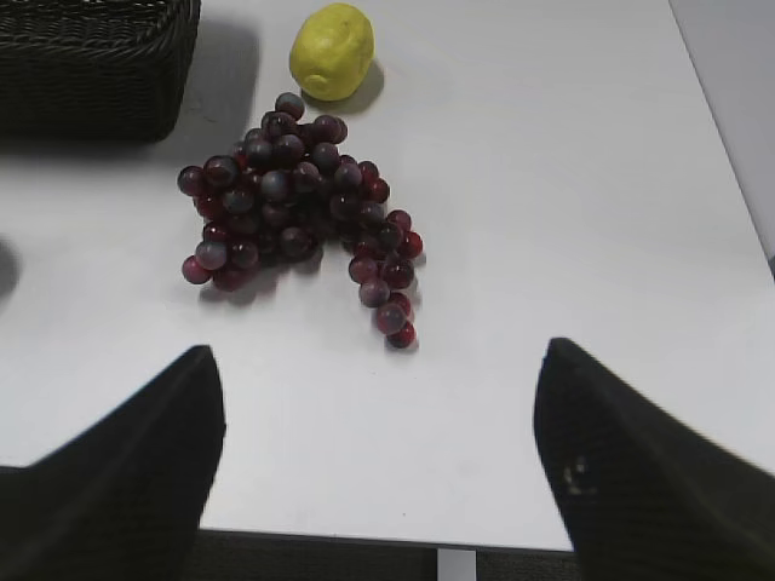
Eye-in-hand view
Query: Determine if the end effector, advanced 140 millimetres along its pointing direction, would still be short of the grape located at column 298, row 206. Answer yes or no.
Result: Yes
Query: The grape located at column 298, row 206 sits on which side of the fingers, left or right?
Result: Left
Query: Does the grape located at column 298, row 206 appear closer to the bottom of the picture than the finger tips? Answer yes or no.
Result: No
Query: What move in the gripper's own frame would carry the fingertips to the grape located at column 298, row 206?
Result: 54 millimetres left; 56 millimetres down; 290 millimetres forward
